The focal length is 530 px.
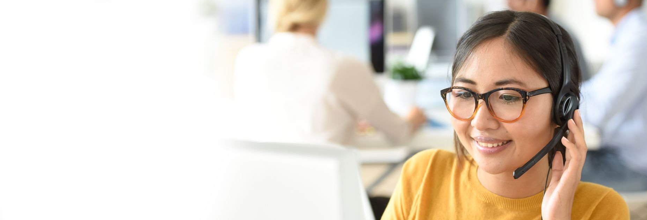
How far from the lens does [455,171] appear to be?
35.9 inches

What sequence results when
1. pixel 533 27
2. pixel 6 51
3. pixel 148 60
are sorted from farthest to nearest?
1. pixel 148 60
2. pixel 6 51
3. pixel 533 27

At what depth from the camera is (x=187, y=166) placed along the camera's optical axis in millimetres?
458

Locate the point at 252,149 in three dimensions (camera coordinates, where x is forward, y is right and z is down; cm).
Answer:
(45, -6, 3)

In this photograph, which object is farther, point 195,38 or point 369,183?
point 195,38

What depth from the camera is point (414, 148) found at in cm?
189

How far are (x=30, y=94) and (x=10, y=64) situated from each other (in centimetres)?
14

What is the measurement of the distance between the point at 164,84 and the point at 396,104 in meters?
1.80

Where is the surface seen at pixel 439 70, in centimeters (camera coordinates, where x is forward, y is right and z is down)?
(526, 116, -40)

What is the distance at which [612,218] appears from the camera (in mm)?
750

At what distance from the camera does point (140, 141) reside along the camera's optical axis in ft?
1.53

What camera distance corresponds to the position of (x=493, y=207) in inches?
32.9

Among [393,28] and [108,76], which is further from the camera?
[393,28]

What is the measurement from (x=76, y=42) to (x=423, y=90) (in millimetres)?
1850

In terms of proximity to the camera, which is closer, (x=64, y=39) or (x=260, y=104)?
(x=260, y=104)

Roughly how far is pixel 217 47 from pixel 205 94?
3.67 ft

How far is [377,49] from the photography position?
226 cm

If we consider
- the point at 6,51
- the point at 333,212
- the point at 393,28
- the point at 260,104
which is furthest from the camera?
the point at 393,28

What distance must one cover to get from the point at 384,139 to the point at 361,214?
4.90 feet

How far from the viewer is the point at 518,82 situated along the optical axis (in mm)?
736

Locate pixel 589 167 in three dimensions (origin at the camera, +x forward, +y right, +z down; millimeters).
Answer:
(1764, 889, 192)

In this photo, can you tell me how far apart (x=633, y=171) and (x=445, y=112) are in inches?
30.7

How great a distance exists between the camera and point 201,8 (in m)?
2.87
